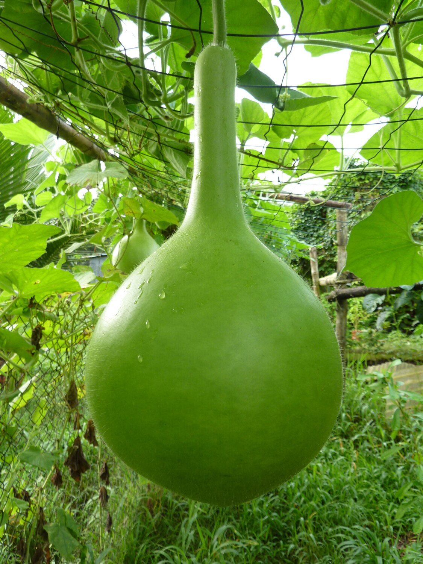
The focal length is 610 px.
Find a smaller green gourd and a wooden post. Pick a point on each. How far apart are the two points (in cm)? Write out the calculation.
Smaller green gourd: pixel (134, 248), depth ≈ 198.1 cm
Wooden post: pixel (339, 269), depth ≈ 497.0 cm
Difference in the image plane ≈ 129.0 cm
Depth difference = 497.0 − 198.1 = 298.9 cm
Total distance = √(difference in the image plane² + depth difference²) = √(129.0² + 298.9²) = 325.5 cm
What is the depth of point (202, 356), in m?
0.966
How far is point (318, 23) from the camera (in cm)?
146.9
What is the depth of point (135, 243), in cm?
199.2
